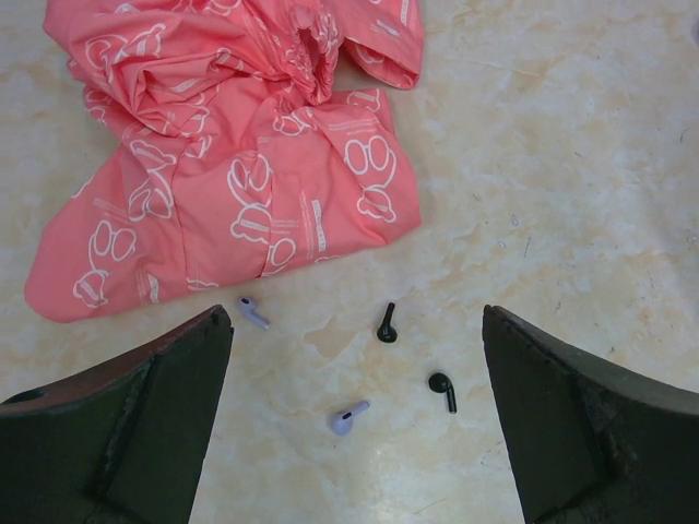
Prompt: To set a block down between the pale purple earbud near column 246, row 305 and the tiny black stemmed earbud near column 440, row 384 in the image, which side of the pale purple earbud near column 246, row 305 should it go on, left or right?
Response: right

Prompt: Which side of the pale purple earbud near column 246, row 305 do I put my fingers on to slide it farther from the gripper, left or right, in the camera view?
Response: right

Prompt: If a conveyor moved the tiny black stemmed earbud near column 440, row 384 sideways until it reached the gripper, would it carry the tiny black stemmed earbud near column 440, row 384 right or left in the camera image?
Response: left

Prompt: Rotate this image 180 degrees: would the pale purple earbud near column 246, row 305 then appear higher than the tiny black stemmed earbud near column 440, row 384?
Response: no

